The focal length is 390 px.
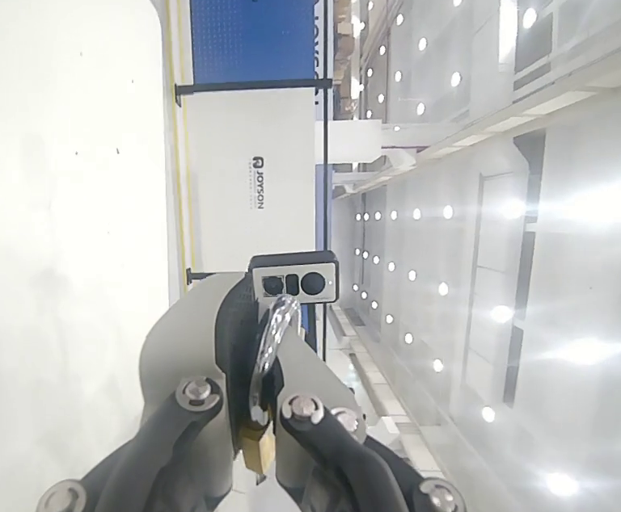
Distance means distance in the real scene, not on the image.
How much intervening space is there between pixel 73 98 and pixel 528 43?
4.732m

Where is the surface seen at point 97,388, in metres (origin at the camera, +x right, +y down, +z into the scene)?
(-0.236, 0.145, 0.388)

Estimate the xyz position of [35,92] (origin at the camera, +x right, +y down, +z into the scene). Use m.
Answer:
(-0.220, -0.134, 0.300)

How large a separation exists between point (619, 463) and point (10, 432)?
13.409ft

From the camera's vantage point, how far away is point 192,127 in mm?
3019

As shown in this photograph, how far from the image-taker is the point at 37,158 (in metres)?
0.298

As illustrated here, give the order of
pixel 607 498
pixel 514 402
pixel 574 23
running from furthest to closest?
pixel 514 402
pixel 574 23
pixel 607 498

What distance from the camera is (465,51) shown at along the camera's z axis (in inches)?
200.44

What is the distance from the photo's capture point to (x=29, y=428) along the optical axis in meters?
0.264

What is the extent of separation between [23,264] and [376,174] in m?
7.366

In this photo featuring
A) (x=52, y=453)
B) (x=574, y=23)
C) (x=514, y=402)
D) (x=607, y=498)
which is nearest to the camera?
(x=52, y=453)

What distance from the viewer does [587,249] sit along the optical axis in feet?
11.293

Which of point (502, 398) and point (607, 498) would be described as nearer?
point (607, 498)

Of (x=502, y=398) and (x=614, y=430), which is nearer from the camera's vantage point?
(x=614, y=430)

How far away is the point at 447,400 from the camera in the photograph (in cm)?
545.4

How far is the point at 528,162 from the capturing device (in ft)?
13.742

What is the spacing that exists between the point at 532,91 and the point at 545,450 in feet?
11.237

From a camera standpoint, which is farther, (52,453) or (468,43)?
(468,43)

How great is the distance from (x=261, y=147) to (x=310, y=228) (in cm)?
71.4

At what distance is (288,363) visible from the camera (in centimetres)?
10.9

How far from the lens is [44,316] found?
0.294 metres

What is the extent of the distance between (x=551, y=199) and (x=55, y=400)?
4346mm

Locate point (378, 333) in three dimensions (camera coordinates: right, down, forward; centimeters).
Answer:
(131.1, 149.9, 759.0)
